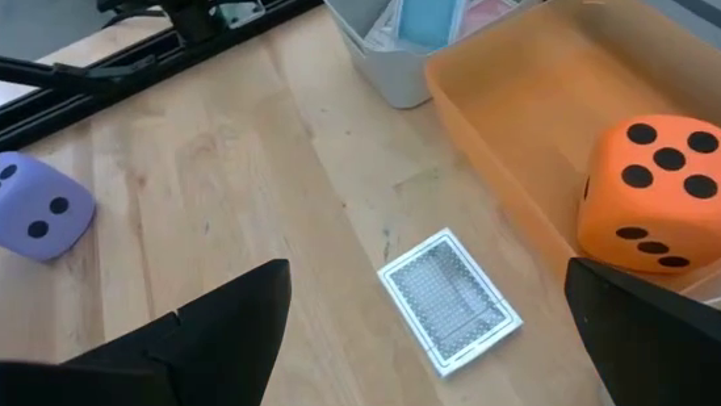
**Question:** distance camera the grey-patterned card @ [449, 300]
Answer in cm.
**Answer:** ~29.9 cm

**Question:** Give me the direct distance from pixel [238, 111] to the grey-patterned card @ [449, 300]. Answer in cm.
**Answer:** ~32.5 cm

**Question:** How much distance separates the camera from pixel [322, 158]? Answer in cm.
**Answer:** ~42.0 cm

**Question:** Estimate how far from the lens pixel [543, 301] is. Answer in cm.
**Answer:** ~29.8 cm

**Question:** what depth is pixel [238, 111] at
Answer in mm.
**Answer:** ~488 mm

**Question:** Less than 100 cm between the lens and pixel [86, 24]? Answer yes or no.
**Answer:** No

